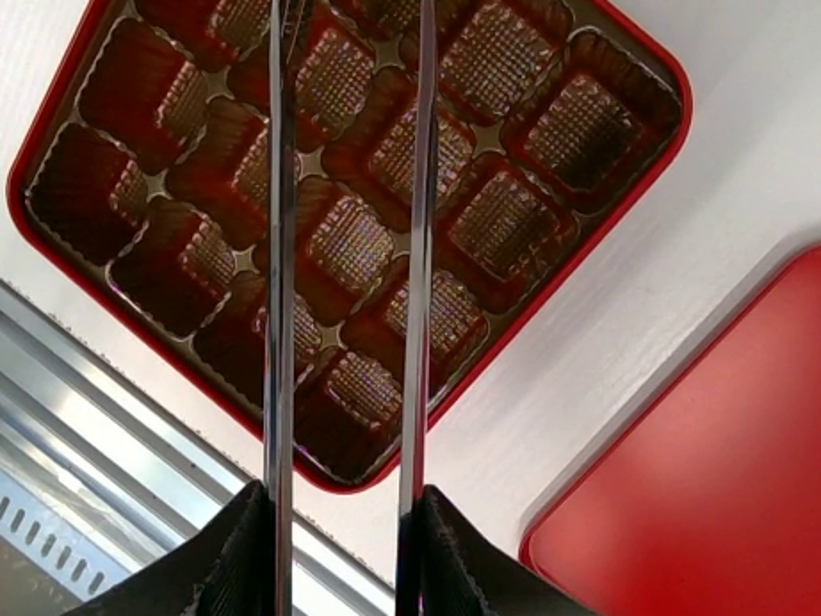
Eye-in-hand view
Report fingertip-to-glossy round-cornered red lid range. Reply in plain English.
It measures 20.7 centimetres.
